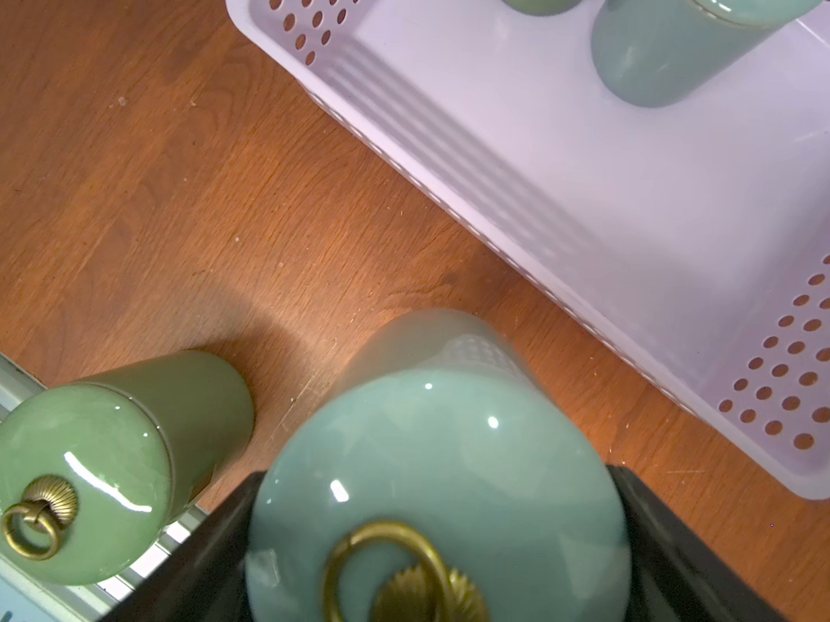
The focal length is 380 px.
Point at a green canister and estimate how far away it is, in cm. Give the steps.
Pixel: (105, 451)
Endpoints: (45, 391), (177, 517)
Apparent span = √((177 - 45)² + (517 - 391)²) = 182 px
Actual span ≈ 7.2 cm
Distance = focal length · actual span / apparent span = 380 · 7.2 / 182 = 15.0 cm
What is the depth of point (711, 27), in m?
0.170
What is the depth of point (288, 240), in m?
0.241
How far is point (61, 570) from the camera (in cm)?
15.3
